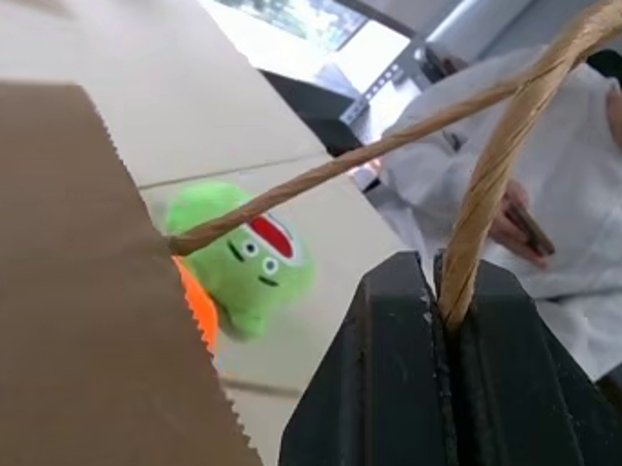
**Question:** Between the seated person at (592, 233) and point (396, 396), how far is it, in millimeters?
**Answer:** 948 mm

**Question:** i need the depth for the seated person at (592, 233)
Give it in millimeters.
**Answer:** 936 mm

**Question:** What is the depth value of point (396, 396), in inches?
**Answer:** 2.5 in

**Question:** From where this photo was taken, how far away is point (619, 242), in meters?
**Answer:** 0.930 m

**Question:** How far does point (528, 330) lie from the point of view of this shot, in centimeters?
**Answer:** 7.0 cm

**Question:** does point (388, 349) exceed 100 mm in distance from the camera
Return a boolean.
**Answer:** false

